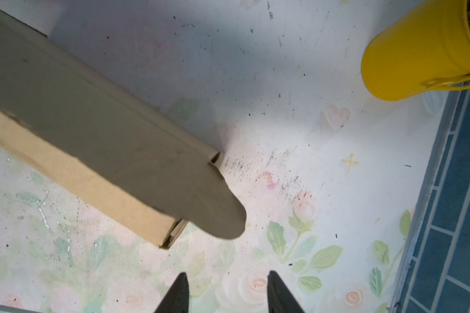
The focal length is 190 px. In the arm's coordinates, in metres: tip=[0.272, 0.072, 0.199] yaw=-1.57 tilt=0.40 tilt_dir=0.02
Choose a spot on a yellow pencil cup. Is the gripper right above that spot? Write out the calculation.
Yellow pencil cup: at (425, 54)
Spot straight below the gripper: (224, 200)
Offset right in the image ≈ 0.206 m
Offset up in the image ≈ 0.159 m
Image right, in the arm's axes = (cos(yaw), sin(yaw)) = (cos(-1.57), sin(-1.57)) = (0.001, -1.000)
Image up, in the arm's axes = (-sin(yaw), cos(yaw)) = (1.000, 0.001)
Move = offset right × image right + offset up × image up = 0.206 × (0.001, -1.000) + 0.159 × (1.000, 0.001) = (0.159, -0.206) m
New position = tip + move = (0.272, 0.072) + (0.159, -0.206) = (0.431, -0.134) m
Length of the move = √(0.159² + (-0.206)²) = 0.260 m
Lined up (within 0.02 m)? 0.260 ≥ 0.02, so no
